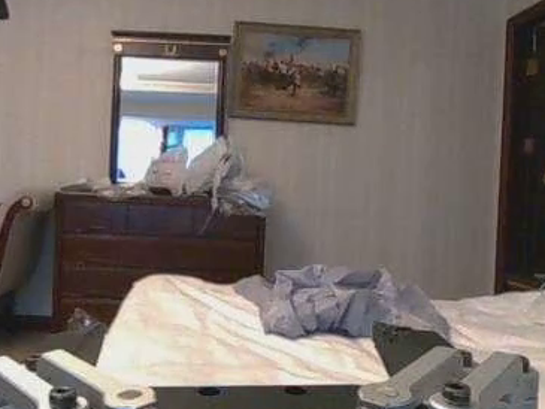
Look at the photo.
**What depth would a depth sensor at the camera report for the point at (291, 63) (feet)? Return JSON.**
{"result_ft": 12.5}

**Camera-to-point at (6, 155) range (feet)? Return JSON.**
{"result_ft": 11.6}

**Compute the depth of the point at (30, 251) in camera coordinates. Answer in feet. Return JSON.**
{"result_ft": 10.8}

**Tell me the distance from the camera to the point at (193, 127). Answer in feet. Return JSON.**
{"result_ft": 12.1}

**please estimate depth for the point at (499, 335)
Answer in feet. Return JSON.**
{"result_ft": 4.5}

**Distance of the point at (538, 39) from the lens (feet)? Return JSON.**
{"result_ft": 12.7}

**distance the point at (345, 135) and the point at (193, 127)
Answer in feet. Return JSON.**
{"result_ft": 3.2}

**Compute the norm of the vector from the point at (6, 155) to the point at (291, 63). Answer in feet. Return JSON.**
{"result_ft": 6.3}

